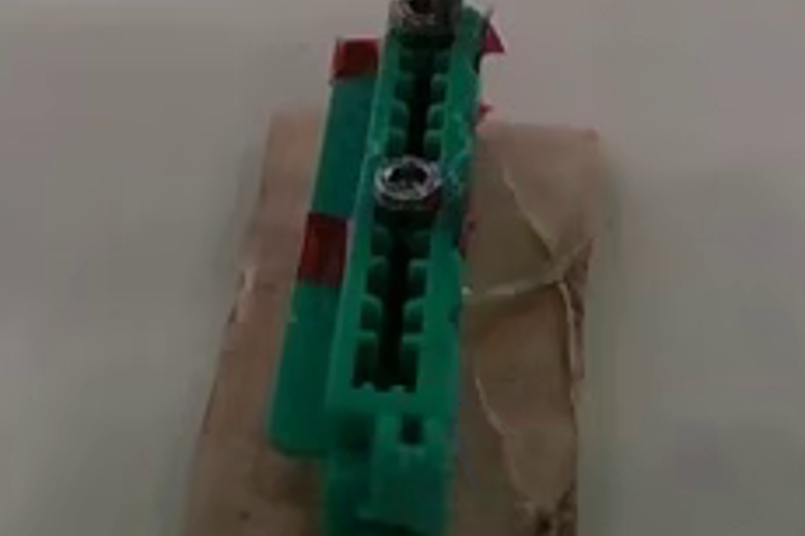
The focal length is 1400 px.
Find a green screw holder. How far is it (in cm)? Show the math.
Position in the image: (372, 327)
Endpoints: (297, 278), (461, 294)
Span in pixels = √((461 − 297)² + (294 − 278)²) = 165 px
Physical span ≈ 1.2 cm
Distance = focal length × physical span / span in pixels = 1400 × 1.2 / 165 = 10.2 cm
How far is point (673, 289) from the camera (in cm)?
11.7
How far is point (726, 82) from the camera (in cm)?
13.7
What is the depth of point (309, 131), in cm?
13.0
